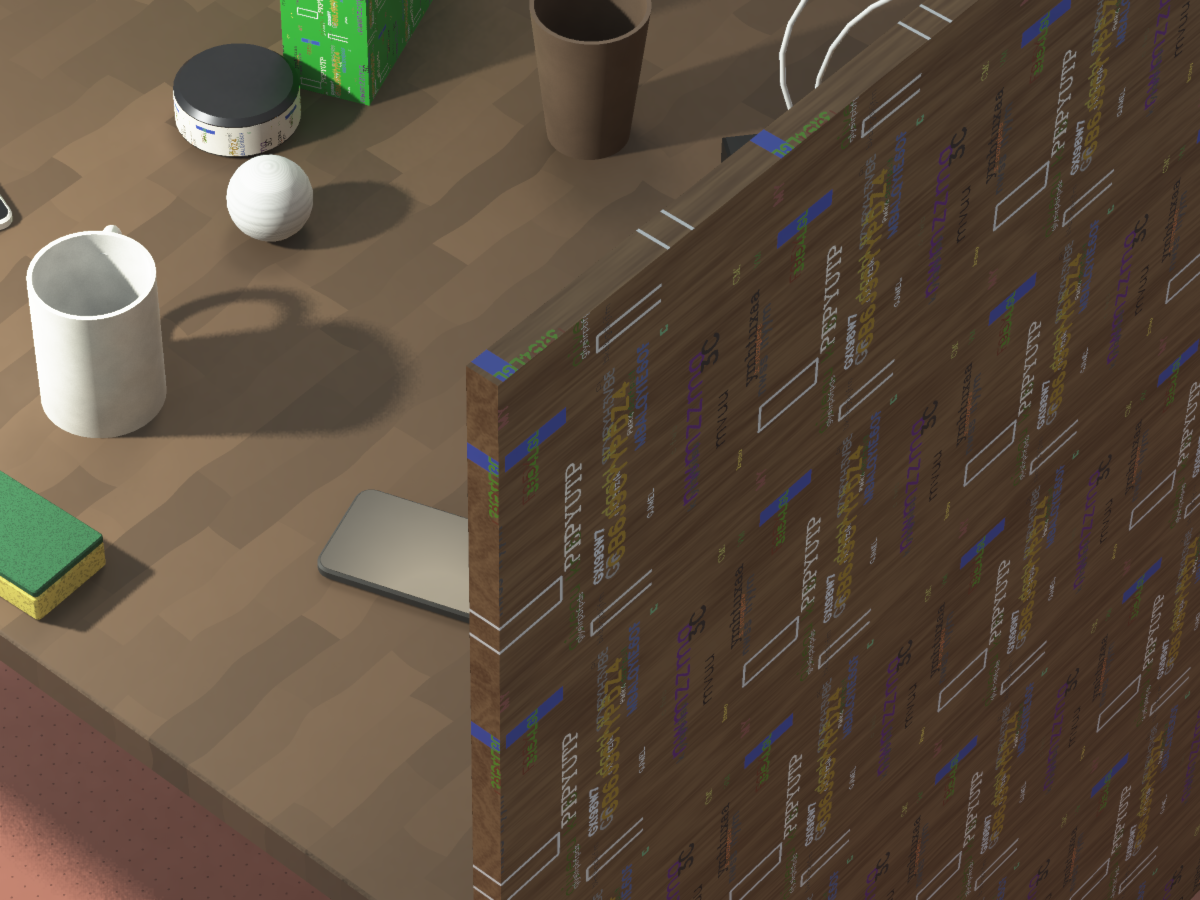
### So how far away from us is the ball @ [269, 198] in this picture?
2.62 meters

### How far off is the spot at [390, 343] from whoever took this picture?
2.60 meters

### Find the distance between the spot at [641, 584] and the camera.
2.10 meters

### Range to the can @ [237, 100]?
2.70 meters

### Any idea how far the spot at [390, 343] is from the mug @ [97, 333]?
0.21 meters

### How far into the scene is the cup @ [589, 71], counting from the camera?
2.65 meters

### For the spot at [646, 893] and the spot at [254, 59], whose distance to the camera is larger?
the spot at [254, 59]

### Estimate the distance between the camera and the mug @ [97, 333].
2.47 meters

